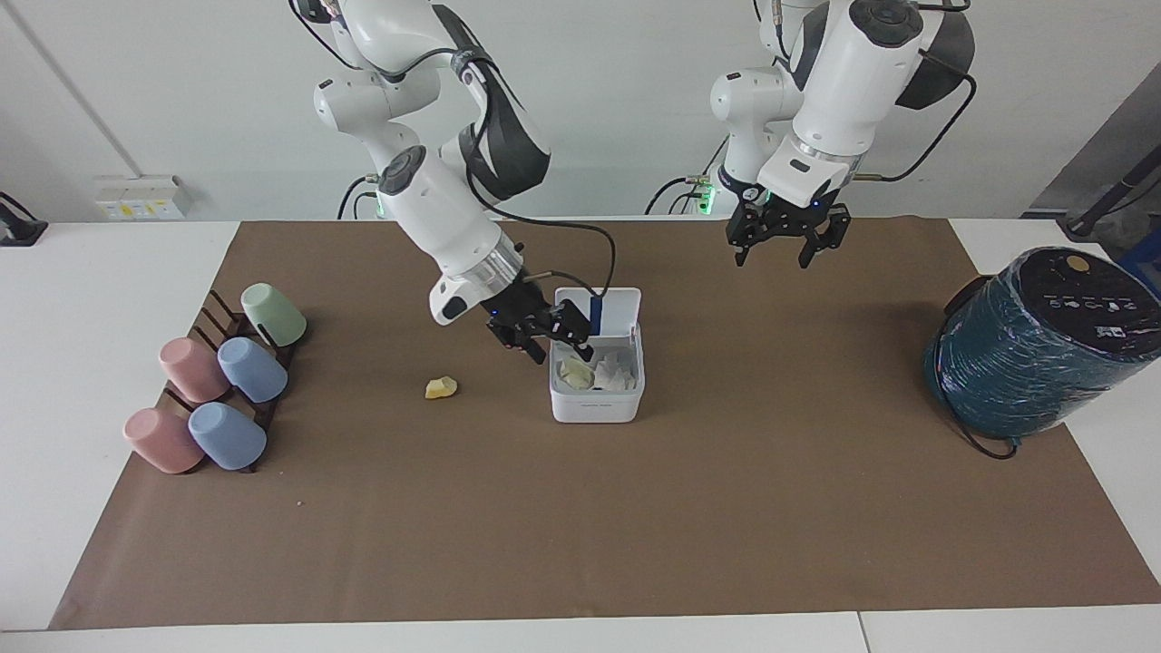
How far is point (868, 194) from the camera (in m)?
2.057
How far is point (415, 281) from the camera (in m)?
1.130
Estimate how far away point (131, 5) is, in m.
1.422
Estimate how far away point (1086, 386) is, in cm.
80.1
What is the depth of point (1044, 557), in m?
0.846
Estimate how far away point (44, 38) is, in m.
1.481
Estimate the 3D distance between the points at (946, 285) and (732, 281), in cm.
44.2
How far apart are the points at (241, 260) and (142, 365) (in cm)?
27.1
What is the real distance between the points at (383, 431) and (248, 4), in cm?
123.6
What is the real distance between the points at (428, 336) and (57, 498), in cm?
61.2
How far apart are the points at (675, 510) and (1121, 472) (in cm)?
76.0
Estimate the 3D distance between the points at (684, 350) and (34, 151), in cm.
211.6
